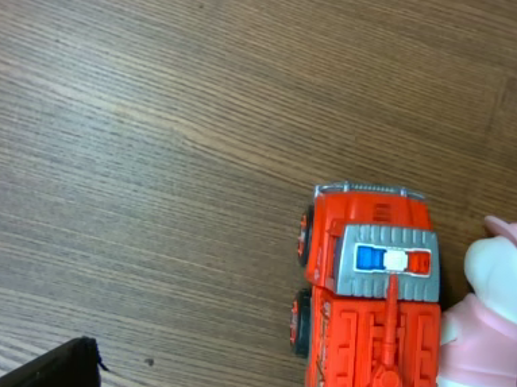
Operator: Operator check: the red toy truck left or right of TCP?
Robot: right
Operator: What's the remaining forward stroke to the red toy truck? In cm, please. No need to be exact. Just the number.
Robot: 6
